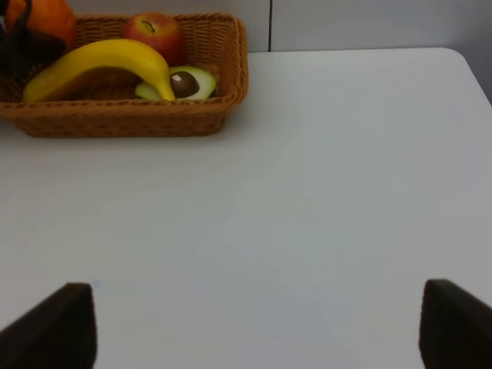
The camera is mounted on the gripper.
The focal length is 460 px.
How far is the tan basket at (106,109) beyond where the jaws currently end, along the gripper axis, in cm? Just the number. 34.2
The tan basket - right of the hand or not? no
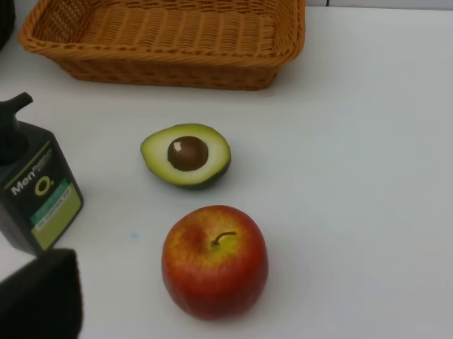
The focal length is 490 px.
How far is the apple beyond where the jaws currently end, along the gripper axis, in cm? Just the number. 18.0
The apple - right of the hand or not? no
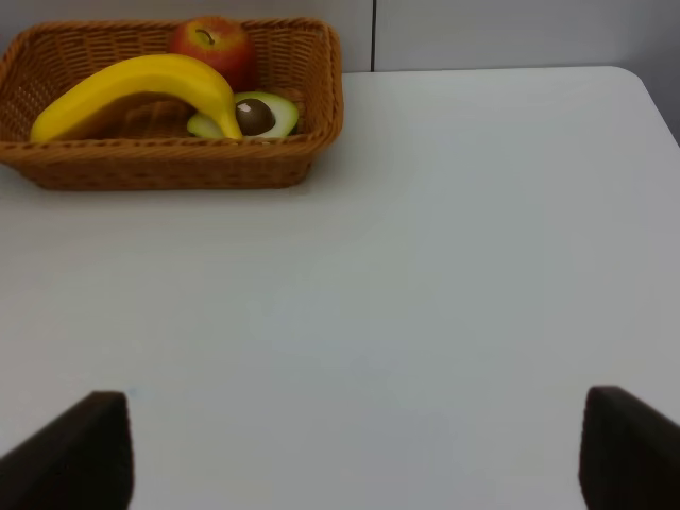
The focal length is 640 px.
How far is the tan basket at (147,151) beyond where the jaws currently end, along the gripper axis, in cm? Just the number. 34.3
The banana - right of the hand or not? no
